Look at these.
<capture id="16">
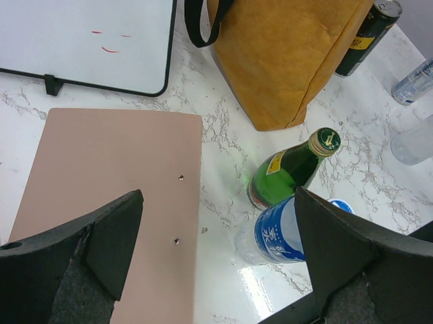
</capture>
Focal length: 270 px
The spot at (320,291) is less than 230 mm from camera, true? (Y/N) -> Y
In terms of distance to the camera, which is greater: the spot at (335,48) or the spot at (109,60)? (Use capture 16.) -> It would be the spot at (109,60).
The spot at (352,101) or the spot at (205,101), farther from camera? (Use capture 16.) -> The spot at (352,101) is more distant.
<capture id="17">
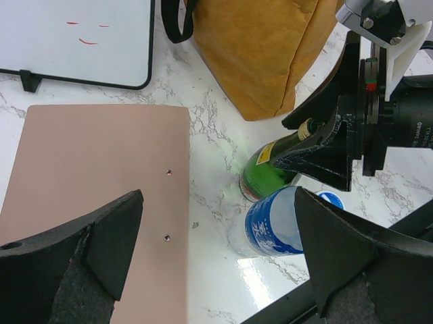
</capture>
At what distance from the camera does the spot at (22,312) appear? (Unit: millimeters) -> It's about 70 mm away.
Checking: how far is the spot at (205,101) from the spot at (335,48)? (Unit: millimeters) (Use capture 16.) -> That's roughly 225 mm.
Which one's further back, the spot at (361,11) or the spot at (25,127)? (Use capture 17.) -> It would be the spot at (25,127).
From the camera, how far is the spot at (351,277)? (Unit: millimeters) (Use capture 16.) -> Estimated at 76 mm.
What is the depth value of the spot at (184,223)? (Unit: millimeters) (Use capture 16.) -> I'd estimate 356 mm.
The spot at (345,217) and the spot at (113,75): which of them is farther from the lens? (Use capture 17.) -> The spot at (113,75), by depth.
